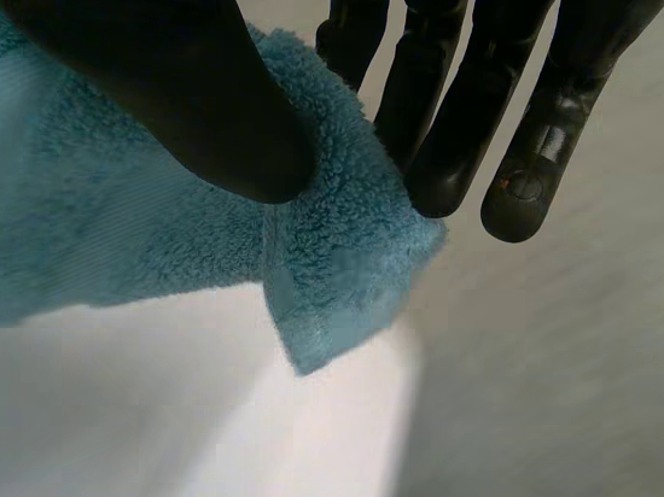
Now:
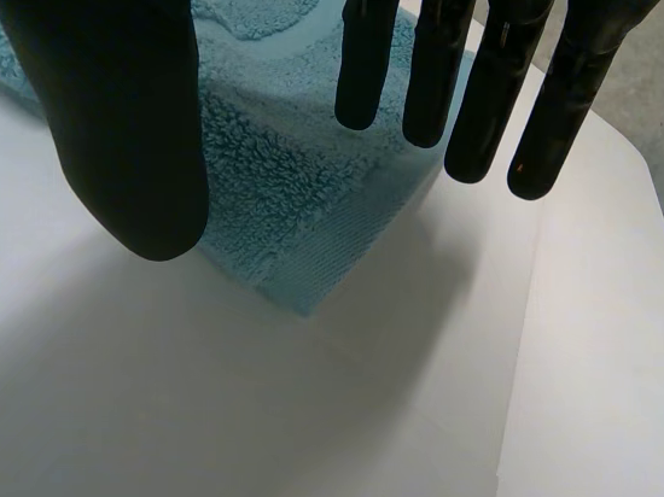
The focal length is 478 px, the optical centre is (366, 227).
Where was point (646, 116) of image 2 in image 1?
[429, 324]
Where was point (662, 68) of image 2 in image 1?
[444, 293]
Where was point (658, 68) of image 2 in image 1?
[441, 292]
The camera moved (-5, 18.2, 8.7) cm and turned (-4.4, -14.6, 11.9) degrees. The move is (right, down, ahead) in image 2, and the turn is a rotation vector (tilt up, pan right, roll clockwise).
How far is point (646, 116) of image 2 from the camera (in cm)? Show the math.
In image 1: (429, 324)
Lens distortion: small
Without the rotation = (429, 324) rotated by (4.4, 14.6, -11.9) degrees = (574, 263)
Disparity in y = 263 - 116 = 147 px
Pixels from centre = 263 - 227 = 36 px
Depth = (focal length · move down - pixels from centre · move ahead) / disparity = (478 · 18.2 - 36 · 8.7) / 147 = (8699.6 - 313.2) / 147 = 8386.4 / 147 = 57.1 cm
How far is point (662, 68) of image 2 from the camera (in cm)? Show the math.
In image 1: (444, 293)
Lens distortion: small
Without the rotation = (444, 293) rotated by (4.4, 14.6, -11.9) degrees = (585, 228)
Disparity in y = 228 - 68 = 160 px
Pixels from centre = 228 - 227 = 1 px
Depth = (focal length · move down - pixels from centre · move ahead) / disparity = (478 · 18.2 - 1 · 8.7) / 160 = (8699.6 - 8.7) / 160 = 8690.9 / 160 = 54.3 cm
